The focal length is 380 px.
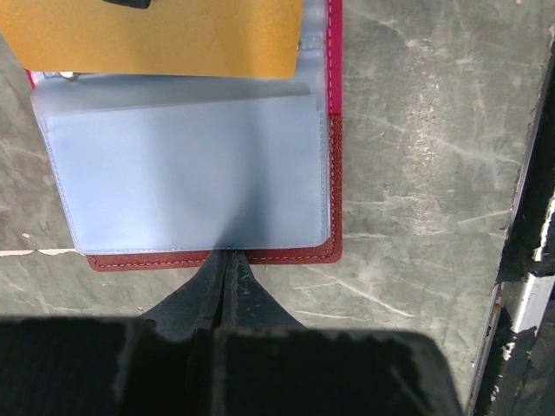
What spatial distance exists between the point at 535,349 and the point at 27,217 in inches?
8.87

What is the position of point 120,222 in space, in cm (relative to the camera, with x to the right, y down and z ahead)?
(-5.7, 0.5, 13.2)

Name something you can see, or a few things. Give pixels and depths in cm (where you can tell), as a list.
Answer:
- orange-gold credit card (157, 35): 9.9 cm
- red card holder (175, 259)

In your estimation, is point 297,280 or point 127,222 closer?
point 127,222

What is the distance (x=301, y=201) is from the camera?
0.127 m

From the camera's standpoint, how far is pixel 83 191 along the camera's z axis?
0.420 ft

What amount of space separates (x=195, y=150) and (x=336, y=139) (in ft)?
0.155

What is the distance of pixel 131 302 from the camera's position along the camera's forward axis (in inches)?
6.59

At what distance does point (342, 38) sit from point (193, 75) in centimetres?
4.7

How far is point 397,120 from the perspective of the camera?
127 millimetres

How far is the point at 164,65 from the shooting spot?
106mm

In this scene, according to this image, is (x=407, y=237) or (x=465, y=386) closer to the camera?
(x=407, y=237)

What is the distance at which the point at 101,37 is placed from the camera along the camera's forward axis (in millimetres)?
100

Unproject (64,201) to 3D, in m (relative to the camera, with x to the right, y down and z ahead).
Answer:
(-0.078, -0.002, 0.131)

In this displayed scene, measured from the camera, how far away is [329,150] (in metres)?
0.130

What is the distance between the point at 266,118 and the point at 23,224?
4.54 inches

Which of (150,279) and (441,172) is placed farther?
(150,279)

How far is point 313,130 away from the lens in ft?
0.388
